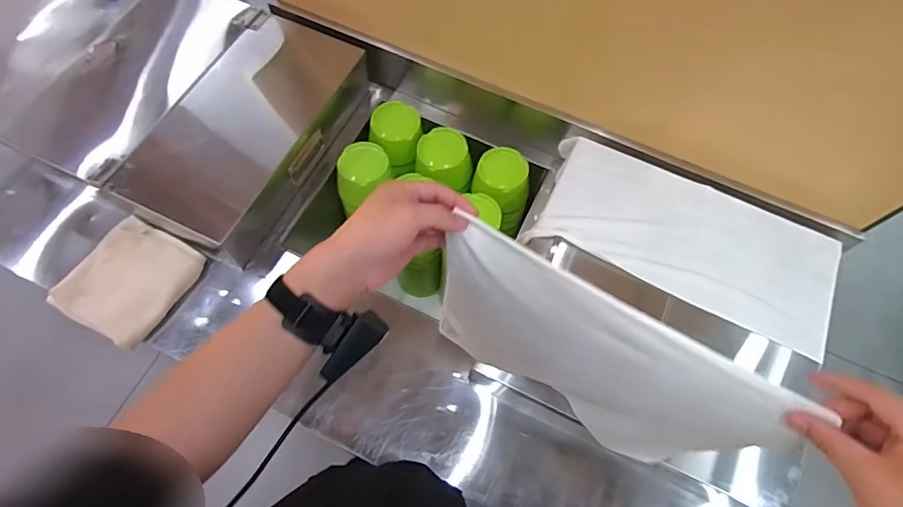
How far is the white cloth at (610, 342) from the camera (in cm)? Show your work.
Opposite edges: (453, 211), (840, 421)
True span ≈ 48.0 cm
Span in the image = sqrt((840 - 453)^2 + (421 - 211)^2) = 440 px
Focal length ≈ 510 px
Depth = focal length * true span / span in the image = 510 * 48.0 / 440 = 55.6 cm
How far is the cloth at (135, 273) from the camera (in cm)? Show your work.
Opposite edges: (169, 234), (86, 327)
True span ≈ 19.5 cm
Span in the image = sqrt((169 - 86)^2 + (327 - 234)^2) = 125 px
Depth = focal length * true span / span in the image = 510 * 19.5 / 125 = 79.6 cm
